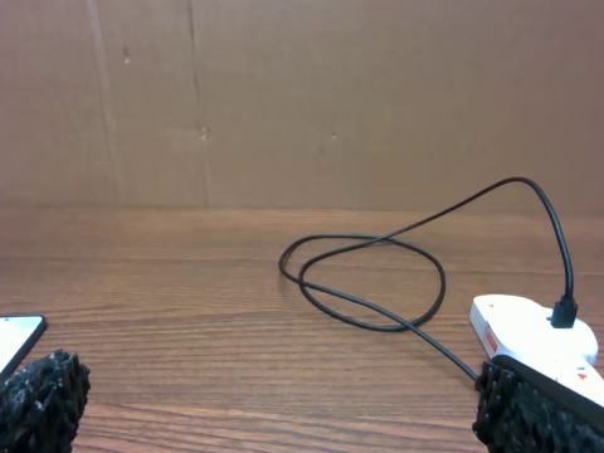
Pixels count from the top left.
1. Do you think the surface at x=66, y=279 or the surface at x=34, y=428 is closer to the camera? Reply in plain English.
The surface at x=34, y=428, I think.
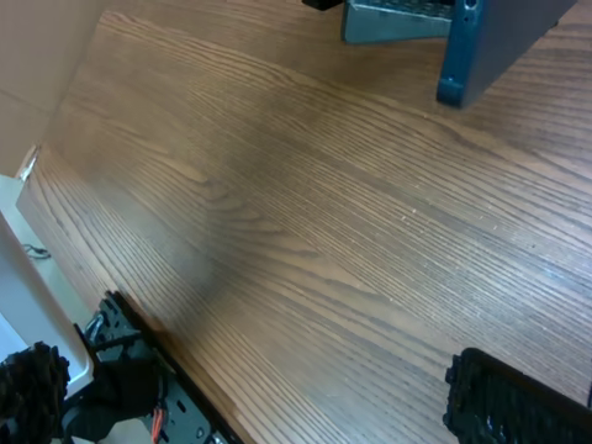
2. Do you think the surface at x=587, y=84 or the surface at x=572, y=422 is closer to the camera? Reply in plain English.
The surface at x=572, y=422, I think.
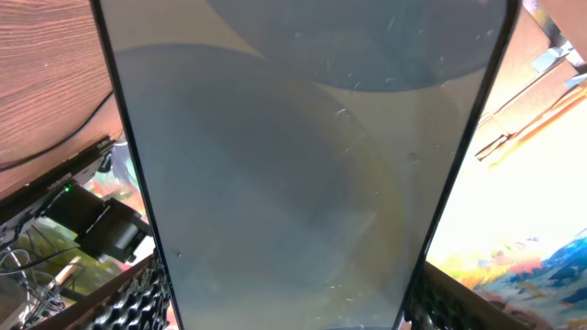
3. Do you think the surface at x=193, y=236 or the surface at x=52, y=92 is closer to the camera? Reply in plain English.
The surface at x=193, y=236, I think.
